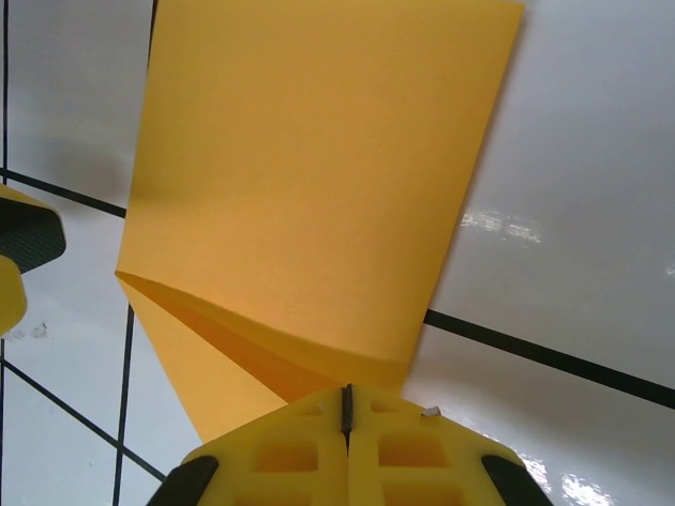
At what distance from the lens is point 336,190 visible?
0.116 meters

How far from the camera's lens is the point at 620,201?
0.281ft

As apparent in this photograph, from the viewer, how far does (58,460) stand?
20.6cm

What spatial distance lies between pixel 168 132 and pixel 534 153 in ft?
0.381

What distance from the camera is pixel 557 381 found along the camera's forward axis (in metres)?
0.095

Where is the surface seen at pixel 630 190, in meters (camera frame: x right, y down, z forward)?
(0.059, -0.013, 0.085)

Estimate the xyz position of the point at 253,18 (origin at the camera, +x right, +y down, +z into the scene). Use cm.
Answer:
(-2.5, -6.9, 12.4)

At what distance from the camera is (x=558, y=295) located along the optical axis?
0.093 m

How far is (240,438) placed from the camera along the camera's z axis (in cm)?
6.9

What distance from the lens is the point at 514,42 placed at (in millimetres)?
92

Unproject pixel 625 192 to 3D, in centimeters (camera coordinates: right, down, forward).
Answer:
(5.9, -1.2, 8.5)

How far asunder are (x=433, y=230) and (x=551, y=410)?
0.050 m

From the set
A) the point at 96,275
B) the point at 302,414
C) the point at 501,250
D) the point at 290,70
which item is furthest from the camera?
the point at 96,275

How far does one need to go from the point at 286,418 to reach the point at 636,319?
74 mm

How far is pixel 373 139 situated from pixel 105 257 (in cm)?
12.4

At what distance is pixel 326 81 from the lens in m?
0.115

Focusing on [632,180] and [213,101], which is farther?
[213,101]

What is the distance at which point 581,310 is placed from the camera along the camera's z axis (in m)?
0.091

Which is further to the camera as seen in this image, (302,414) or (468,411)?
(468,411)

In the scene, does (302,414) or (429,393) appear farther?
(429,393)

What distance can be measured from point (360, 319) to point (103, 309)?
0.393 feet

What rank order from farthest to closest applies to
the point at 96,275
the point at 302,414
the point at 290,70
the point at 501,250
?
the point at 96,275 > the point at 290,70 > the point at 501,250 > the point at 302,414

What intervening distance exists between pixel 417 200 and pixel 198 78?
8.4 centimetres
